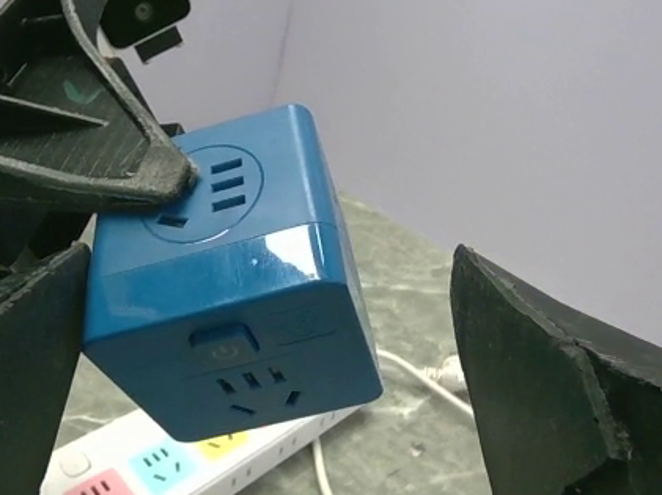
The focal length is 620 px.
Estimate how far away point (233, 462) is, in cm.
39.3
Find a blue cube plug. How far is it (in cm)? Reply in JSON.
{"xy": [227, 322], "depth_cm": 13.1}
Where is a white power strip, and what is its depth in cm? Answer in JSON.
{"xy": [126, 487], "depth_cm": 36.5}
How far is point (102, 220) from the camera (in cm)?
15.2
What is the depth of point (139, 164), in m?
0.153
